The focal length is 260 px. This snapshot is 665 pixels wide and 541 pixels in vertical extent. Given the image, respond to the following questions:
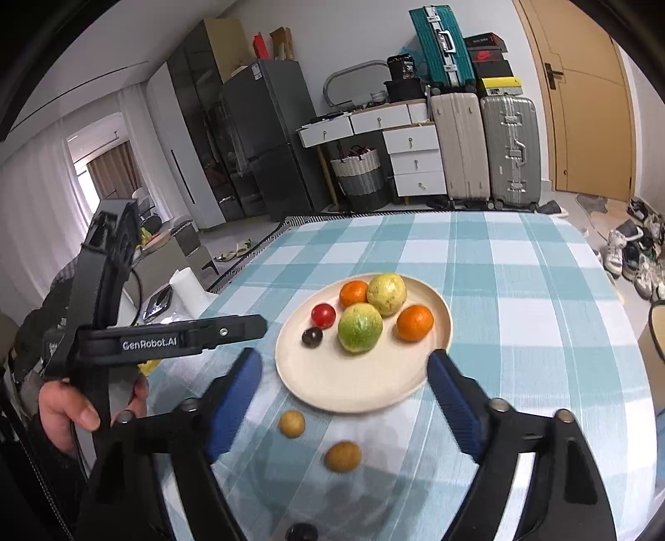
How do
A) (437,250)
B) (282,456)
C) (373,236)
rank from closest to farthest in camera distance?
(282,456) < (437,250) < (373,236)

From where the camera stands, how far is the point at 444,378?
0.094m

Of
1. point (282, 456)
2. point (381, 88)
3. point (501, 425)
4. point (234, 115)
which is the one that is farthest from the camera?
point (234, 115)

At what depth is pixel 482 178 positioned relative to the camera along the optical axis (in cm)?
156.6

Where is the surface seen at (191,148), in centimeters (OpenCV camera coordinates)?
(-192.9, -175.6, 244.2)

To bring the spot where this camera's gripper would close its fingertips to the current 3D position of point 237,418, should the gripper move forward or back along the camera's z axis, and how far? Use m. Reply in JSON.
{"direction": "back", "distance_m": 0.041}

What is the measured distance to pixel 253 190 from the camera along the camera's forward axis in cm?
258.0

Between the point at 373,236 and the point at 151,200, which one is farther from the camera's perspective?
the point at 151,200

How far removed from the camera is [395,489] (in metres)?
0.158

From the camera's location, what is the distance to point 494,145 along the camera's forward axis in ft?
4.414

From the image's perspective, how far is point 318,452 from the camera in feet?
0.667

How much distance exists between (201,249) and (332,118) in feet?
4.759

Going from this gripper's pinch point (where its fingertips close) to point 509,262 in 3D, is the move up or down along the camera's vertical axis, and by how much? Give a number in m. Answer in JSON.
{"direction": "up", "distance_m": 0.075}

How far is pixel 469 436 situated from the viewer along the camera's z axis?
0.067m

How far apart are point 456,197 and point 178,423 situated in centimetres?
207.3

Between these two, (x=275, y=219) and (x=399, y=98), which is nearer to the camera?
(x=399, y=98)

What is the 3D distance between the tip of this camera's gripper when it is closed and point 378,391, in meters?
0.133

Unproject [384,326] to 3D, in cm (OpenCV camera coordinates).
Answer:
(4.9, 4.7, 30.7)

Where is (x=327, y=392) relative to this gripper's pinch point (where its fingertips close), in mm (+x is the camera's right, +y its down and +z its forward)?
(-19, 74, 125)

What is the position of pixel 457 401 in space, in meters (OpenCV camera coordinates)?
(0.041, 0.042, 0.080)

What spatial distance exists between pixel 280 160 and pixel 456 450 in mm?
2352

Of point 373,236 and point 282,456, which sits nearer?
point 282,456

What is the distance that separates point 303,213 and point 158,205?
2269mm

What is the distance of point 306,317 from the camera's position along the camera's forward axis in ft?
1.118

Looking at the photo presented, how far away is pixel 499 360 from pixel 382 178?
6.764 ft

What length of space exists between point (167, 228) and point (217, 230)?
1.755m

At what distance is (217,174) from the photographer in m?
2.659
